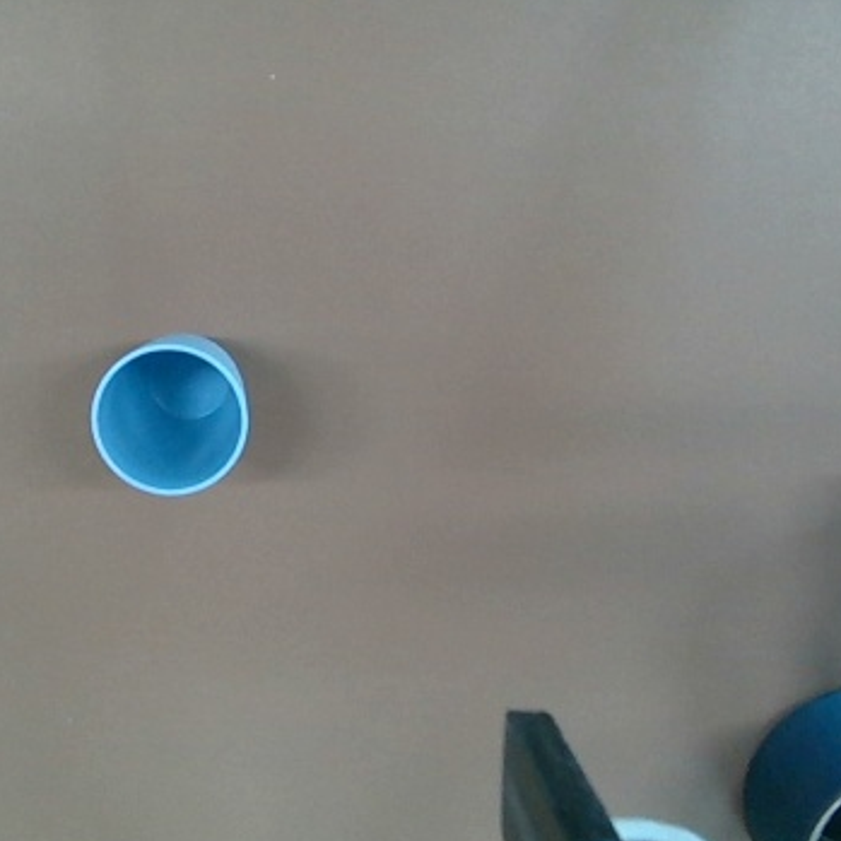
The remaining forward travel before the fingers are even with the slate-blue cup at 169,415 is 16 inches.
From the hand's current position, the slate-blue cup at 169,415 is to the left.
